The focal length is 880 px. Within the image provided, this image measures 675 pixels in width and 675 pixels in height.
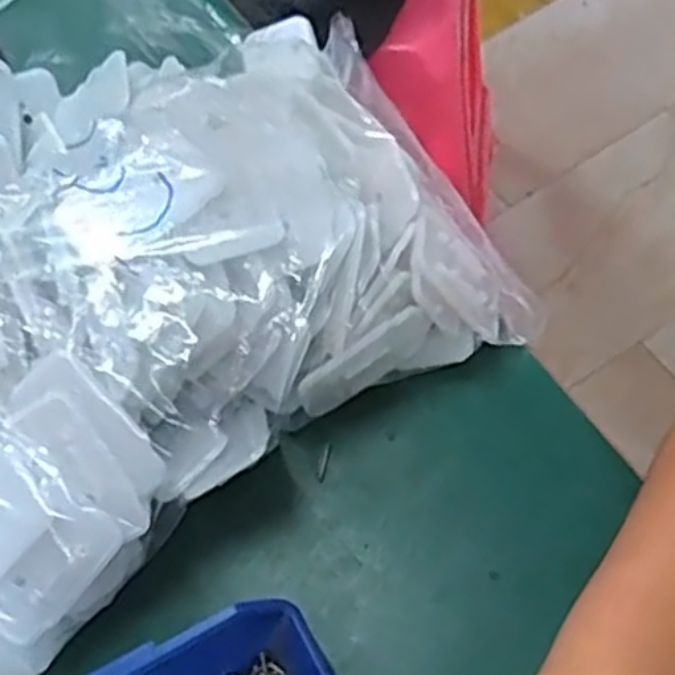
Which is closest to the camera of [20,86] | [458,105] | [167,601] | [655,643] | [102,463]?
[655,643]

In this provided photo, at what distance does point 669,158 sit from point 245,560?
121.2 centimetres

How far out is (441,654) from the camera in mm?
378

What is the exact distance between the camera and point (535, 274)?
4.412 ft

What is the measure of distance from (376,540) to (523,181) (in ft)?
3.609

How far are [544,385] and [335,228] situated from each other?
0.431 ft

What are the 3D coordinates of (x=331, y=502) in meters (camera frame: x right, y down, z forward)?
(-0.003, 0.081, 0.420)

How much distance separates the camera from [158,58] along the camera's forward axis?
21.23 inches

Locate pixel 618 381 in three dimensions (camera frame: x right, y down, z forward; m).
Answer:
(0.394, 0.066, 1.226)

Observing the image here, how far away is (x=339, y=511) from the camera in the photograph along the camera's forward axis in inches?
16.42

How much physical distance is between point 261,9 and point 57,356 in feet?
1.791

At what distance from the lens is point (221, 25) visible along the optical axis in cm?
53.6

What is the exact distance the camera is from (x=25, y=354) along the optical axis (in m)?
0.388

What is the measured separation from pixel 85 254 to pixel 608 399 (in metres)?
0.970

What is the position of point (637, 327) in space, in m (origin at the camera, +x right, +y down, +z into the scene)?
(0.436, -0.009, 1.282)

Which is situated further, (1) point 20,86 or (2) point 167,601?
(1) point 20,86

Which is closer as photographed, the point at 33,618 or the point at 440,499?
the point at 33,618

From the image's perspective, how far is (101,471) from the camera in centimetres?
36.0

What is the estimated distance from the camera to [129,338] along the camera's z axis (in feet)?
1.206

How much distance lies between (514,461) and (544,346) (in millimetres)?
873

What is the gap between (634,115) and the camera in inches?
61.35

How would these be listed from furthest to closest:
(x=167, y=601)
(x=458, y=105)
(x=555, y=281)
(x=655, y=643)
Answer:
(x=555, y=281) > (x=458, y=105) > (x=167, y=601) > (x=655, y=643)

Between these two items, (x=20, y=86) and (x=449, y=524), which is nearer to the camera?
(x=449, y=524)
